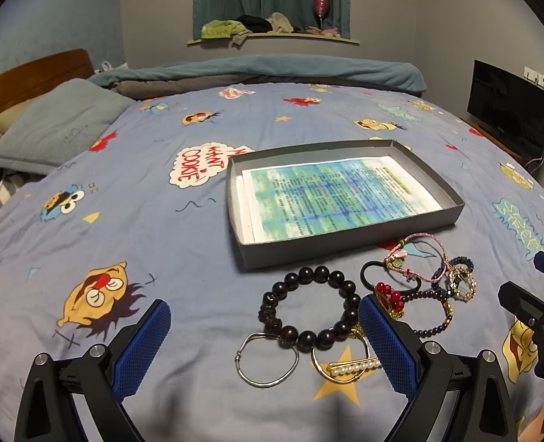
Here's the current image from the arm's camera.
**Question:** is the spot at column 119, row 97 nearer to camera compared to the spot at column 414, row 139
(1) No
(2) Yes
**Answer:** 1

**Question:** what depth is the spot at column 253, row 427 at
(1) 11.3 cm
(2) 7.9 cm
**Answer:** 1

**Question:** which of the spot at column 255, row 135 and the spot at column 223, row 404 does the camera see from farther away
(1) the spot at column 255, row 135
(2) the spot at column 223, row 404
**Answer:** 1

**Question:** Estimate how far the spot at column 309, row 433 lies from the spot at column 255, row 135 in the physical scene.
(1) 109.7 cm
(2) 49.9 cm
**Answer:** 2

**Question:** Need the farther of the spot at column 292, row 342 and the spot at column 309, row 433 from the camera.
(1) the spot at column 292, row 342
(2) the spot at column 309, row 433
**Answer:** 1

